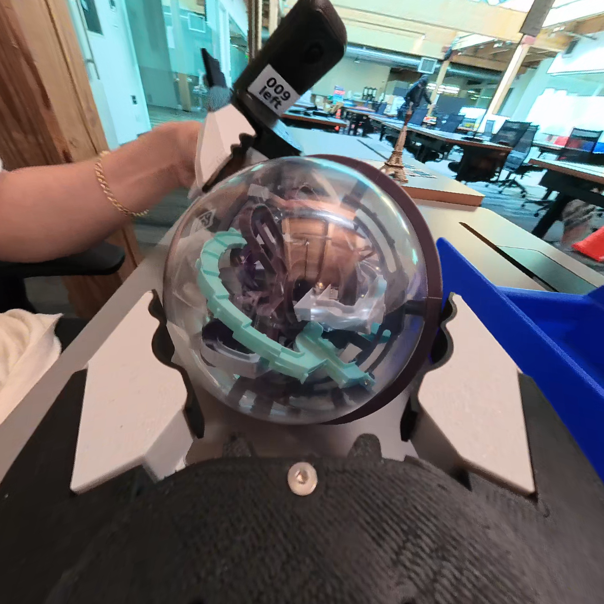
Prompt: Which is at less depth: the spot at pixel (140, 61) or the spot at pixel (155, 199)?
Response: spot at pixel (155, 199)

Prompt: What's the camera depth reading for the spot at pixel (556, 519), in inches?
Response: 1.9

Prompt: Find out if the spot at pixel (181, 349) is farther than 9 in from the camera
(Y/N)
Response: N

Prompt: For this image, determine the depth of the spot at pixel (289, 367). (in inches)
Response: 4.0

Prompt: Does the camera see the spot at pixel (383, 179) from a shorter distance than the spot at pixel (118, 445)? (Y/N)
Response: N

